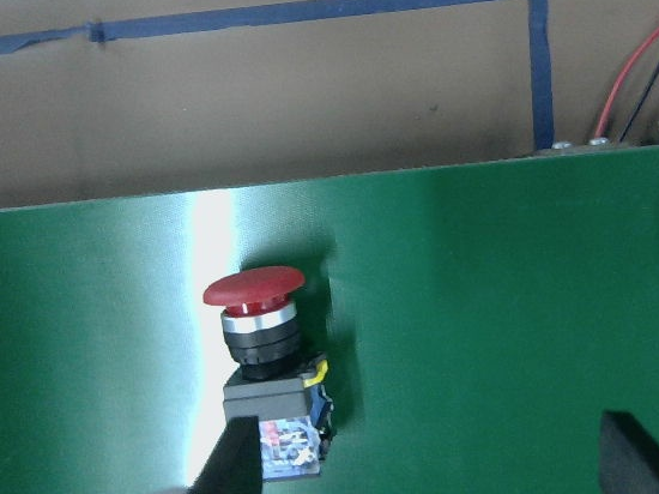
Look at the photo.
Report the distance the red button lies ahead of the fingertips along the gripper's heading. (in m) 0.056
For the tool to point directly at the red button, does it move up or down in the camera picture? up
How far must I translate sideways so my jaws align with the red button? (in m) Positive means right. -0.063
